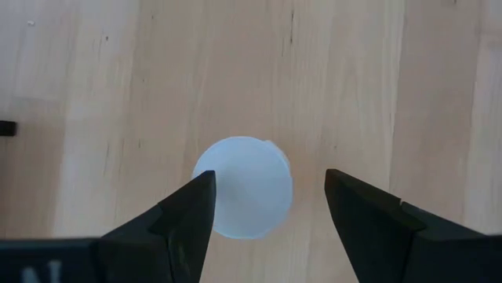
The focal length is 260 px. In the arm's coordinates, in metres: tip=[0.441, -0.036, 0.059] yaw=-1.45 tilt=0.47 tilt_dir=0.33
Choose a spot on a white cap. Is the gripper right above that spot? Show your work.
White cap: at (249, 163)
Going straight down, the gripper lands at: (275, 184)
Error right in the picture ≈ -0.010 m
Error up in the picture ≈ 0.009 m
Picture right, in the arm's axes = (cos(yaw), sin(yaw)) = (cos(-1.45), sin(-1.45)) = (0.121, -0.993)
Picture up, in the arm's axes = (-sin(yaw), cos(yaw)) = (0.993, 0.121)
Move = error right × picture right + error up × picture up = -0.010 × (0.121, -0.993) + 0.009 × (0.993, 0.121) = (0.008, 0.011) m
New position = tip + move = (0.441, -0.036) + (0.008, 0.011) = (0.449, -0.025) m
Distance to move = √(0.008² + 0.011²) = 0.014 m
Lined up (within 0.02 m)? 0.014 < 0.02, so yes
